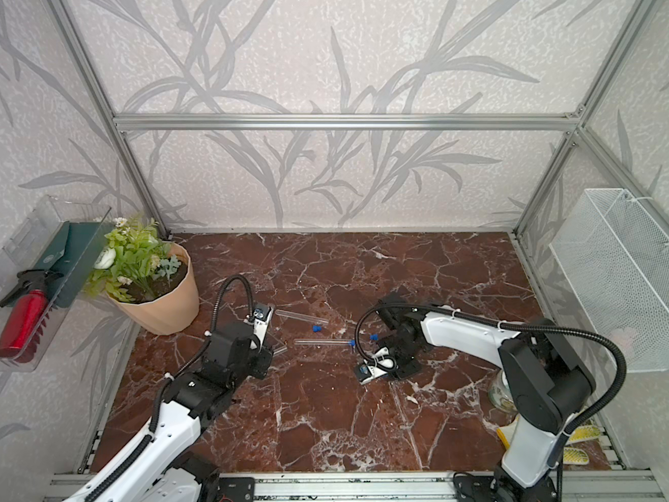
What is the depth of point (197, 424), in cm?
53.9
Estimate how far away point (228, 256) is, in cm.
117.0
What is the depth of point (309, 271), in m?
1.132
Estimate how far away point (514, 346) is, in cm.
50.1
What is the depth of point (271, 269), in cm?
113.5
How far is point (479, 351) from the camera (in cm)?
57.6
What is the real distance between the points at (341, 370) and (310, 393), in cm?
9.4
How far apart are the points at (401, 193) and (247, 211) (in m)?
0.495
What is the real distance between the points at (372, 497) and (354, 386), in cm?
22.8
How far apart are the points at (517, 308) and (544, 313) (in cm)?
7.9
